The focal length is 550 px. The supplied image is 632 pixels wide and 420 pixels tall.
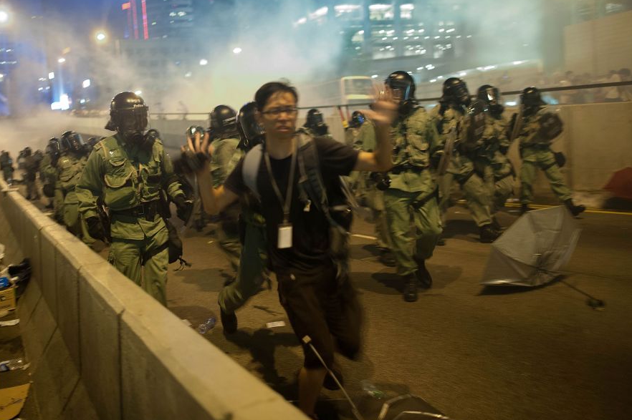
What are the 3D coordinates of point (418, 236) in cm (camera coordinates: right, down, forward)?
(106, 27, 571)

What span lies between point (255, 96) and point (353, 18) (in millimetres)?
47437

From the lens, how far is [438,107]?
8.28 m

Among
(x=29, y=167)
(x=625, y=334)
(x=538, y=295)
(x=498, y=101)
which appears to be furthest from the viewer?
(x=29, y=167)

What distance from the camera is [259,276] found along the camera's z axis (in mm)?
4114

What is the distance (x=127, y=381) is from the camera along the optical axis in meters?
2.59

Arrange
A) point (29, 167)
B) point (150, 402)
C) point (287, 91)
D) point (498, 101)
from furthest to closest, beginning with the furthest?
1. point (29, 167)
2. point (498, 101)
3. point (287, 91)
4. point (150, 402)

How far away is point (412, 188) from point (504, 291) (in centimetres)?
141

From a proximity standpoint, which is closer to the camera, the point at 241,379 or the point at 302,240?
the point at 241,379

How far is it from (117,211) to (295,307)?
6.95 feet

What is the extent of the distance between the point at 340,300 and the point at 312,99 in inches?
1027

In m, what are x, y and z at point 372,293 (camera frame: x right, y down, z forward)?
(0.60, 0.90, 5.94)

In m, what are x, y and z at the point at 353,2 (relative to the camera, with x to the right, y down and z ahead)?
(3.33, -18.38, 48.99)

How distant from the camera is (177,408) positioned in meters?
1.94

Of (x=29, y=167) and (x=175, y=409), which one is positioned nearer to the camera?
(x=175, y=409)

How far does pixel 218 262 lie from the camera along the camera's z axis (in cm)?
810

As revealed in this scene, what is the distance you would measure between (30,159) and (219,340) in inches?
664

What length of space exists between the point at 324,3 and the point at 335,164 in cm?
4865

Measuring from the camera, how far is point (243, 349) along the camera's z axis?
463 centimetres

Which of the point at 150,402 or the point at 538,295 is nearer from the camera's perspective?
the point at 150,402

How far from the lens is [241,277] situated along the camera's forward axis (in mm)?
4232

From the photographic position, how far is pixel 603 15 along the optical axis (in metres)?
20.7

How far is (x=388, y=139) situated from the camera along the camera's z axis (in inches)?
115
